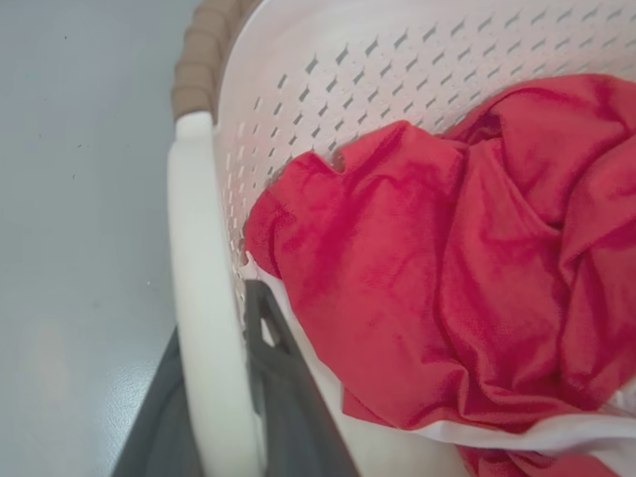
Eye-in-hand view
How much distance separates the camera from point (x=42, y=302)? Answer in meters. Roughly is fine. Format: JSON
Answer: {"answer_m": 0.20}
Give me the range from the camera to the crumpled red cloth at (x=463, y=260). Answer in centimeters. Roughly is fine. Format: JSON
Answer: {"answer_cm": 20}
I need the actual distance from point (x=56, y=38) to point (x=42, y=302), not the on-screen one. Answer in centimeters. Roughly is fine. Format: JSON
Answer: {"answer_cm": 16}
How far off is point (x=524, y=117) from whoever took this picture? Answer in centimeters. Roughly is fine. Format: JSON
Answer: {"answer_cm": 21}
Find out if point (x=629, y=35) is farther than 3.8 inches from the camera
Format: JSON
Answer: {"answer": true}
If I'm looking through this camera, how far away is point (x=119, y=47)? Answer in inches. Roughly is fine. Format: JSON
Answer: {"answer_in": 9}
